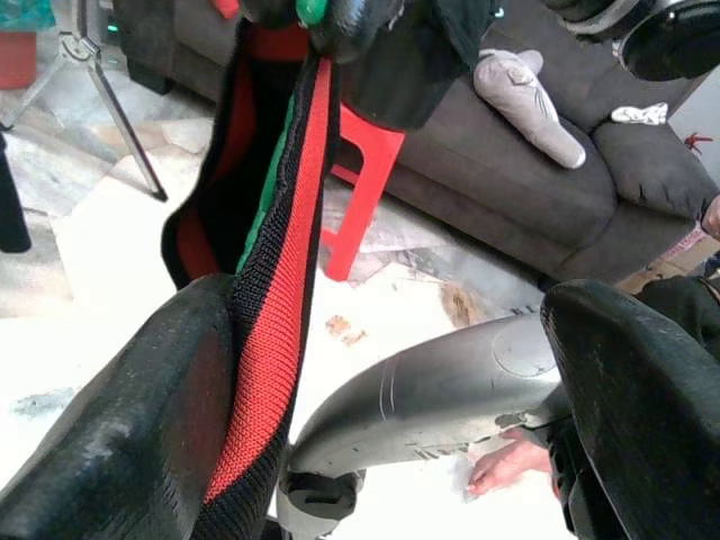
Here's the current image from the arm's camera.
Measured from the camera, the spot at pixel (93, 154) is 123.5 cm away.
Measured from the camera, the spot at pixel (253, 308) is 8.3 cm away.
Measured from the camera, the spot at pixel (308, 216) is 9.6 cm away.
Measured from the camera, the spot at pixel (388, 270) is 136.2 cm away.
